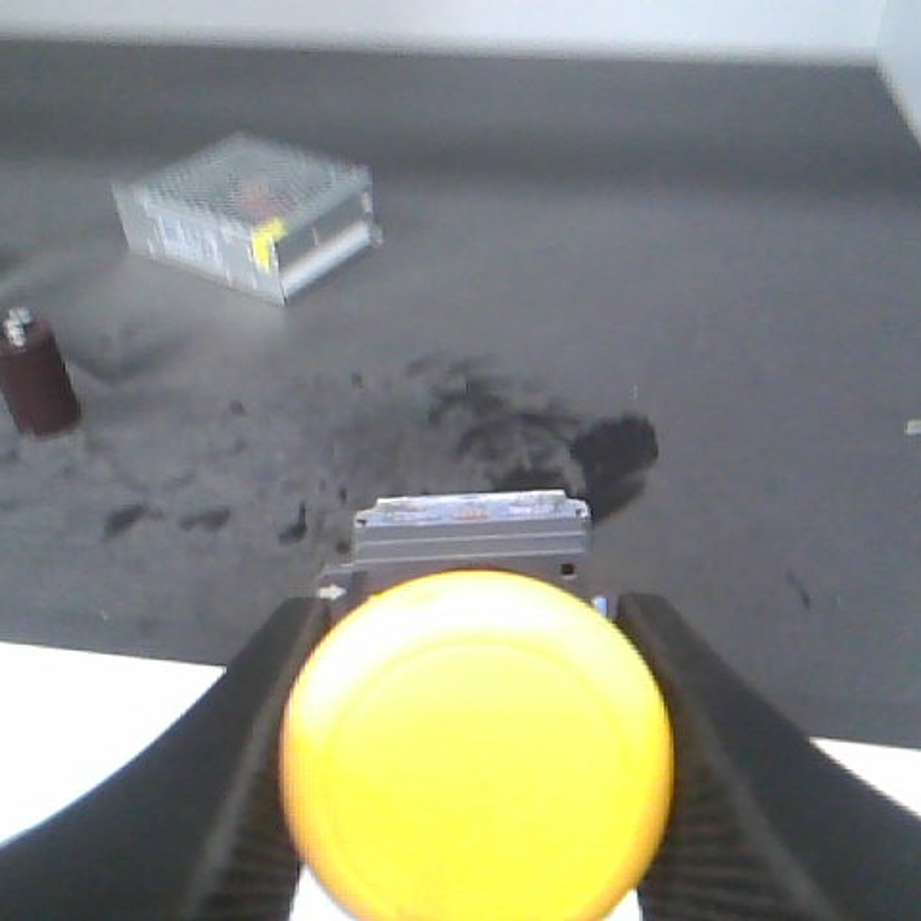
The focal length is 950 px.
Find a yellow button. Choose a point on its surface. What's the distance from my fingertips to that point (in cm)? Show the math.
Where the fingertips would meet: at (471, 668), depth ≈ 12.0 cm
Yellow button: at (478, 739), depth ≈ 8.4 cm
Forward = object depth - fingertip depth = 8.4 - 12.0 = -3.6 cm
Right of the fingertips ≈ 0.1 cm
Down from the fingertips ≈ -0.3 cm
Straight-line distance = sqrt(forward^2 + right^2 + down^2) = sqrt((-3.6)^2 + 0.1^2 + (-0.3)^2) = 3.6 cm
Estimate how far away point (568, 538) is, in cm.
13.0
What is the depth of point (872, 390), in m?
0.469
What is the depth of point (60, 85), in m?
0.841
